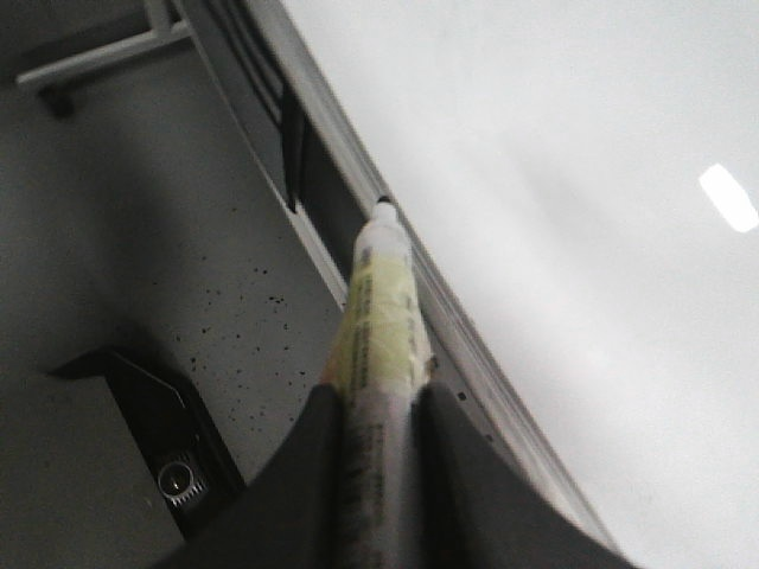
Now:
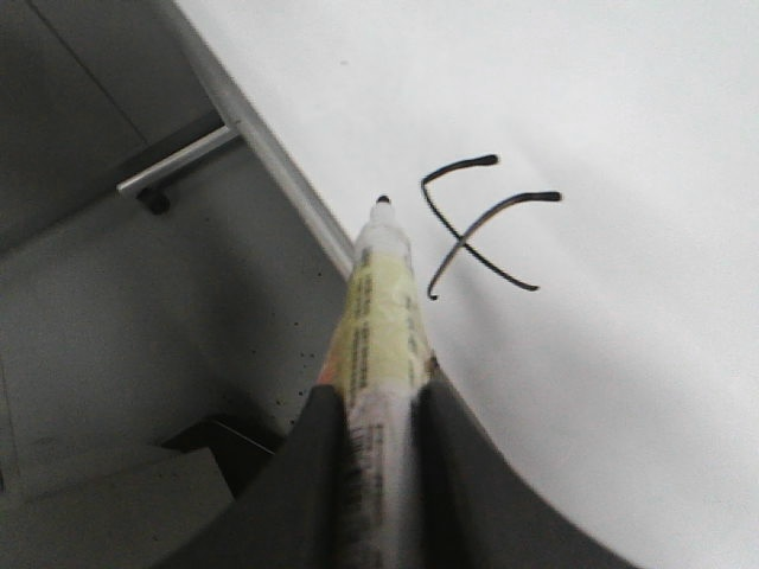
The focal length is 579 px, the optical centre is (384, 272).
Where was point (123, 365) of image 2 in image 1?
[2, 279]
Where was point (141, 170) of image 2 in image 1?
[46, 67]
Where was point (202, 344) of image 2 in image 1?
[97, 267]
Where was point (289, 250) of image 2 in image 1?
[207, 181]
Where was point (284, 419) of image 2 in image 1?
[183, 355]
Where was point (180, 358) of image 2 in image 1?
[71, 279]
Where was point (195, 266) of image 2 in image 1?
[97, 182]
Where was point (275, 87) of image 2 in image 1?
out of view
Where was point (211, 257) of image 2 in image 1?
[117, 176]
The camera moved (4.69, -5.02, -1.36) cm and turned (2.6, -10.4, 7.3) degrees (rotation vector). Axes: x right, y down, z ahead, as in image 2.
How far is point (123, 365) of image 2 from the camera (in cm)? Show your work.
Same point in image 1: (2, 279)
Lens distortion: small
Without the rotation = (2, 279) rotated by (-2.6, 10.4, -7.3) degrees = (142, 341)
Shift in y = 341 − 365 = -24 px
Pixels from centre = 341 − 272 = 69 px
Depth = (focal length × move down − pixels from centre × move ahead) ÷ shift = (579 × (-5.02) − 69 × (-1.36)) ÷ (-24) = (-2906.58 − (-93.84)) ÷ (-24) = -2812.74 ÷ (-24) = 117.2 cm
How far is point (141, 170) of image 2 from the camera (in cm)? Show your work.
Same point in image 1: (46, 67)
Lens distortion: small
Without the rotation = (46, 67) rotated by (-2.6, 10.4, -7.3) degrees = (159, 146)
Shift in y = 146 − 170 = -24 px
Pixels from centre = 146 − 272 = -126 px
Depth = (focal length × move down − pixels from centre × move ahead) ÷ shift = (579 × (-5.02) − (-126) × (-1.36)) ÷ (-24) = (-2906.58 − 171.36) ÷ (-24) = -3077.94 ÷ (-24) = 128.2 cm
